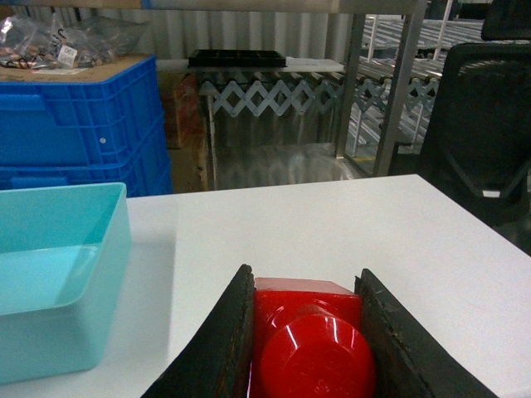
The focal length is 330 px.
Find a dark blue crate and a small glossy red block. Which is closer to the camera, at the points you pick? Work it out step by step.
Dark blue crate: pixel (60, 124), depth ≈ 61.4 cm
Small glossy red block: pixel (312, 352), depth ≈ 7.1 cm
Comparison: 7.1 < 61.4
Answer: small glossy red block
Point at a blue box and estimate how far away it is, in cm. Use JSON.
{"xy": [52, 269], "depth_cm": 47.1}
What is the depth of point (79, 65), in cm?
76.8
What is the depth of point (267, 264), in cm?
50.3
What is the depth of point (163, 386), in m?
0.060
